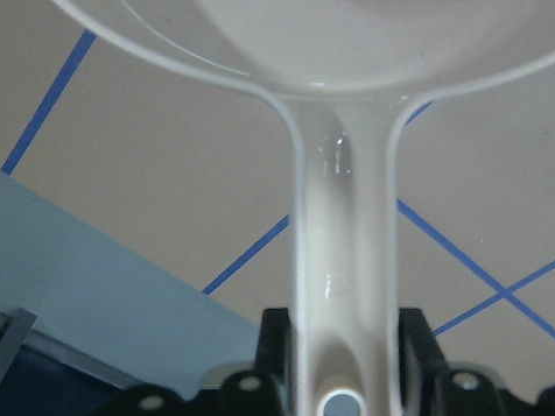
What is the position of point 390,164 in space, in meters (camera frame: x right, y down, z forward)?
(0.032, -0.012, 0.153)

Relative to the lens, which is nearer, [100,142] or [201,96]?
[201,96]

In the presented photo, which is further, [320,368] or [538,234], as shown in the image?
[538,234]

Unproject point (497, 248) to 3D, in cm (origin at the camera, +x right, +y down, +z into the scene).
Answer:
(20.6, 3.8, 49.5)

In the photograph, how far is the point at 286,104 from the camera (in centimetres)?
15.7

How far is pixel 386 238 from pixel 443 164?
0.328 m

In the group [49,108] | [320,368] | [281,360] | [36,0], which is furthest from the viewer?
[49,108]

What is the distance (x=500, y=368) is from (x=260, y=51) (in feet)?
1.683

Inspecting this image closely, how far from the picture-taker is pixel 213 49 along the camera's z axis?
0.637 feet

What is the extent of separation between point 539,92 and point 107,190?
0.375 meters

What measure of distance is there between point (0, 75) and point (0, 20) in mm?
45

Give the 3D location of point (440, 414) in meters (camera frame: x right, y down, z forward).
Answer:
(0.029, 0.037, 0.095)

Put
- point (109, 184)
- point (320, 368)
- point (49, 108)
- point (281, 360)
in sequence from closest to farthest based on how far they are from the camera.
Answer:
point (281, 360), point (320, 368), point (49, 108), point (109, 184)

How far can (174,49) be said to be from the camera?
0.597 feet

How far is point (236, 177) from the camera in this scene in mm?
477

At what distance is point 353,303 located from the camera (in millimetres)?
145

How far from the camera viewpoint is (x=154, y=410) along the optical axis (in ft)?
0.328

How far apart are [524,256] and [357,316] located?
0.412 metres

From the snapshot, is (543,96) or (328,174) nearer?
(328,174)

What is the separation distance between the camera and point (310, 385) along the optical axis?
5.58 inches

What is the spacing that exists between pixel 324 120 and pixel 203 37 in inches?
2.58

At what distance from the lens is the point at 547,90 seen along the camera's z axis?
0.412 meters

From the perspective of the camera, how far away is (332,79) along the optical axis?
0.191 metres
